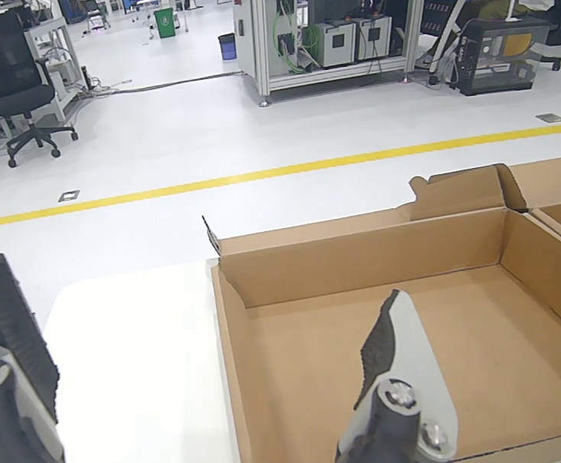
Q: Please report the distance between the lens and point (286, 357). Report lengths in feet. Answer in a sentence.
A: The estimated depth of point (286, 357) from the camera is 1.1 feet.
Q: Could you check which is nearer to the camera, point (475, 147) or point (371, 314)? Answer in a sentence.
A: Between point (475, 147) and point (371, 314), the one closer to the camera is point (371, 314).
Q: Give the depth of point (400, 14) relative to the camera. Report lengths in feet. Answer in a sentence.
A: The camera's distance to point (400, 14) comes out to 10.6 feet.
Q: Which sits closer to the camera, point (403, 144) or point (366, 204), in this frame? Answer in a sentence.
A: Comparing how far point (403, 144) and point (366, 204) are from the camera, the nearer is point (366, 204).
